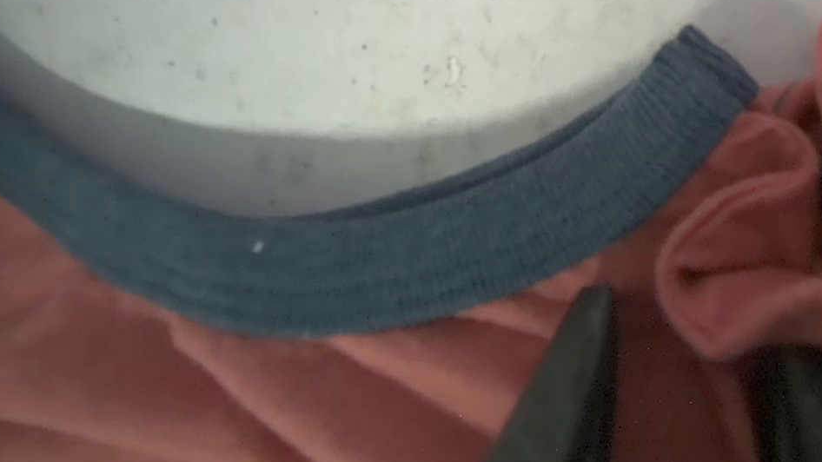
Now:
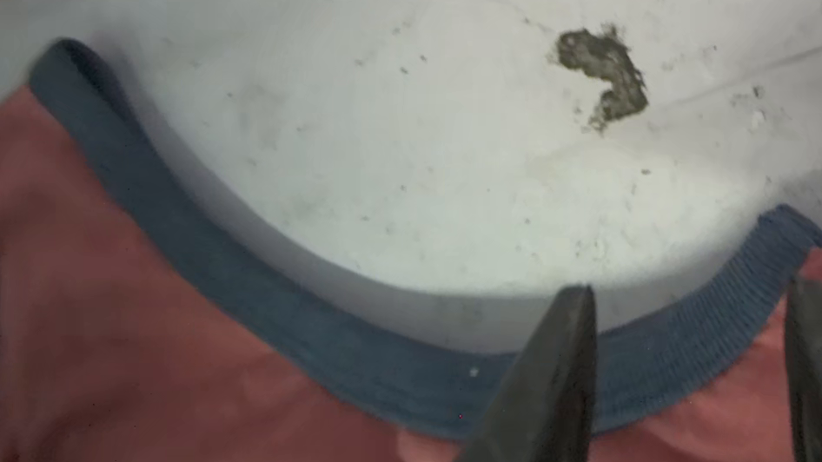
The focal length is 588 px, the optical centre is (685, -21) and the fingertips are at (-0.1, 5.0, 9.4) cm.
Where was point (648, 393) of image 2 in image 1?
[496, 274]
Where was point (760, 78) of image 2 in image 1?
out of view
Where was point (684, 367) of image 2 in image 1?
[548, 243]
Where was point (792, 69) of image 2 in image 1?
out of view
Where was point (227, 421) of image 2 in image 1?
out of view
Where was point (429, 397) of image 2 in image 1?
[204, 277]
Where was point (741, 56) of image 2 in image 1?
out of view
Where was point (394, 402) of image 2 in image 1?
[161, 282]
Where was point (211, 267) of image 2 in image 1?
out of view
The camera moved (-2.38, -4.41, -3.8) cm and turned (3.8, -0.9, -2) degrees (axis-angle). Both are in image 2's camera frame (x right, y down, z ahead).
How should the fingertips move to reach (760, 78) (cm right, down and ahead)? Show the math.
Same point in image 1: out of view, so can't triangulate
Depth by eye ≈ 15.6 cm
Right of the camera = (x - centre x) × depth / focal length = (760 - 685) × 15.6 / 588 = 2.0 cm
Down from the camera = (y - centre y) × depth / focal length = (78 - (-21)) × 15.6 / 588 = 2.6 cm
From the fingertips = (right, down, depth) - fingertips = (2.0, 2.6, 15.6) - (-0.1, 5.0, 9.4) = (2.1, -2.4, 6.2) cm
Between the fingers? no
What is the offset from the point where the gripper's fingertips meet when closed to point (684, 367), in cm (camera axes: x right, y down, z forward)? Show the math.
Same point in image 1: (548, 243)
Lens distortion: small
With the camera's turn undone = (548, 243) rotated by (-3.8, 0.9, 2) degrees = (543, 285)
Parallax in x = 543 - 684 = -141 px
Pixels from centre = 543 - 685 = -142 px
Depth = (focal length × move right - pixels from centre × move ahead) / parallax = (588 × (-2.38) - (-142) × (-3.8)) / (-141) = (-1399.44 - 539.6) / (-141) = -1939.04 / (-141) = 13.8 cm
Right of the camera ≈ 0.0 cm
Down from the camera ≈ 8.6 cm
From the fingertips = (right, down, depth) - fingertips = (0.0, 8.6, 13.8) - (-0.1, 5.0, 9.4) = (0.1, 3.6, 4.4) cm
Between the fingers? no
